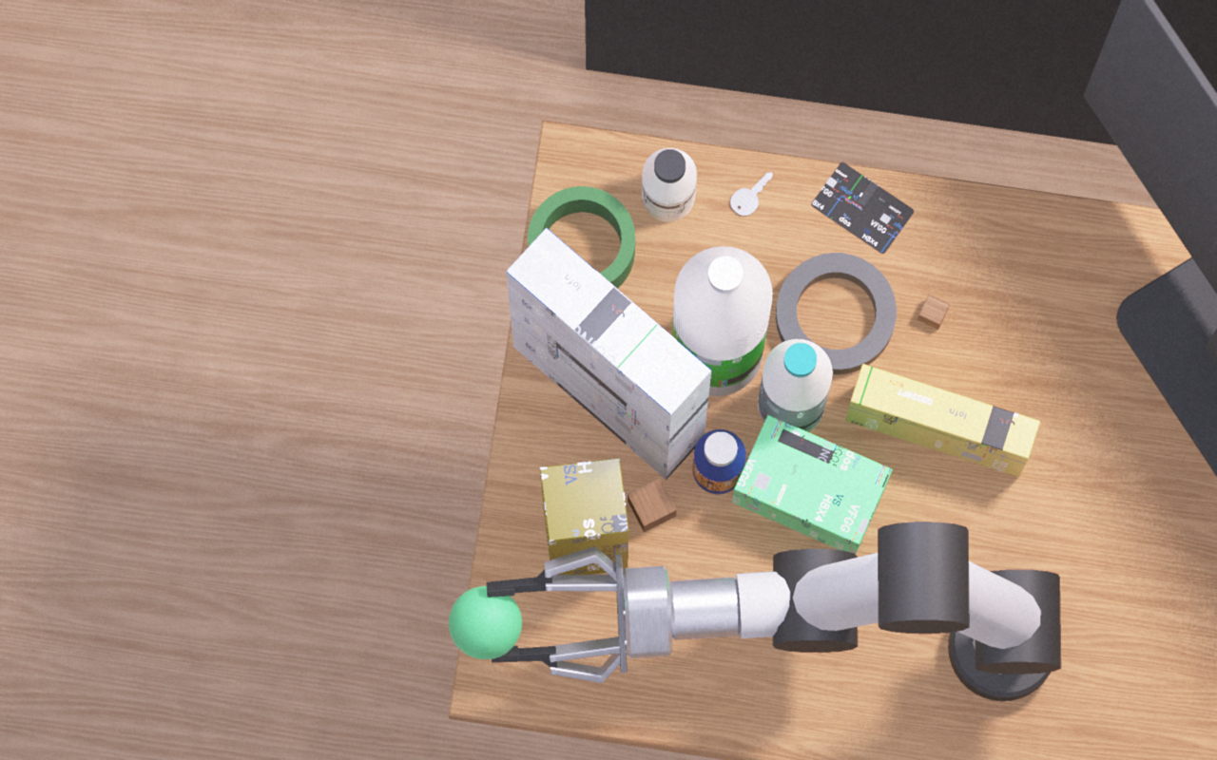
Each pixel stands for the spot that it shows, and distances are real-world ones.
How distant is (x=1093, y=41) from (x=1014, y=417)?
2.721ft

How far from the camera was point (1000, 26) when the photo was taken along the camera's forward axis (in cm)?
452.6

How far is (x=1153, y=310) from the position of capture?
392.9cm

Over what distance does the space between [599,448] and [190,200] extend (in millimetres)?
1129

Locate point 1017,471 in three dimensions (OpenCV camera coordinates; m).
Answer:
(0.386, 0.087, 3.883)

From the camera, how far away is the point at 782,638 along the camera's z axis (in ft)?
12.221

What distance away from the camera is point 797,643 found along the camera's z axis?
3730 mm

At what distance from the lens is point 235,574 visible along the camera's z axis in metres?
4.792

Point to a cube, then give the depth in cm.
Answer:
[933,312], 391.5 cm

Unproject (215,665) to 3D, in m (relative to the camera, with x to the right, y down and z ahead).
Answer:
(-0.455, 0.331, 4.769)

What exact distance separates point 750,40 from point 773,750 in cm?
113.4

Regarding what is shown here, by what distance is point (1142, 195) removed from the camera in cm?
489.1

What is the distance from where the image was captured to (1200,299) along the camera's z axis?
3931mm

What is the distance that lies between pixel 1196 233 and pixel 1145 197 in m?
1.081

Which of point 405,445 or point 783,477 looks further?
point 405,445

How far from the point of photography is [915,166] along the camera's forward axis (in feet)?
16.070

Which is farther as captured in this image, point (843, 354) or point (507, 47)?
point (507, 47)

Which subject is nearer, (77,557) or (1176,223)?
(1176,223)
